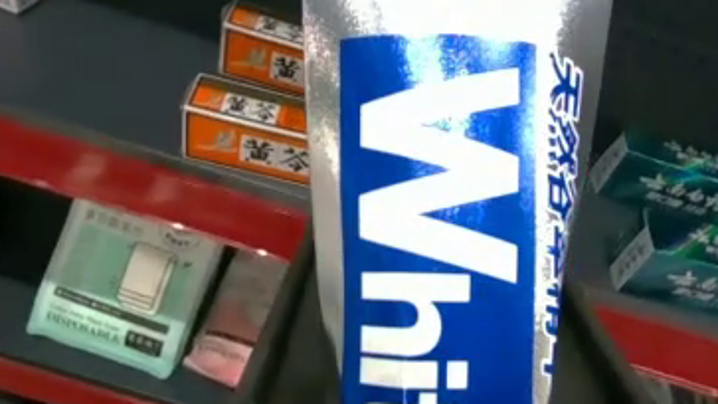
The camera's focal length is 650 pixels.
1. Between the point at [34, 92] and the point at [135, 244], which is nearer the lens?
point at [34, 92]
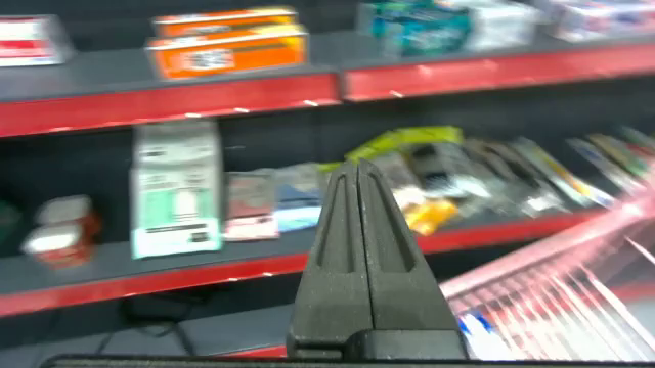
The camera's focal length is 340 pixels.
2. Between the point at [303, 241] and the point at [225, 76], which is nearer the lens?
point at [225, 76]
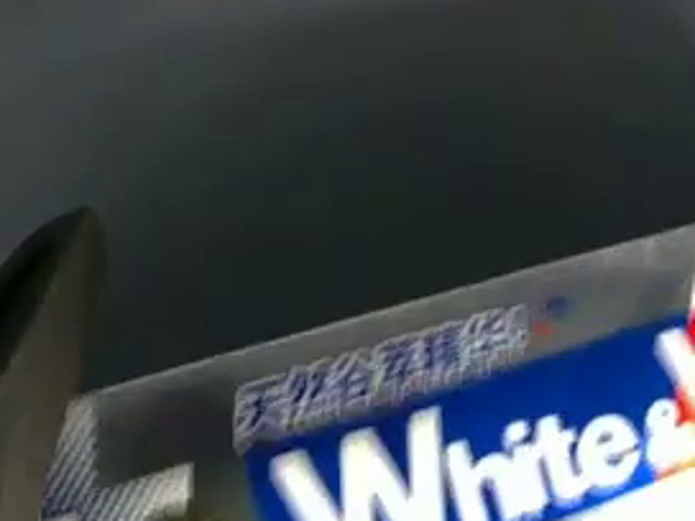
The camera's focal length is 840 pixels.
3. Between the point at [581, 88] and the point at [647, 297], which is nearer the lens?
point at [647, 297]
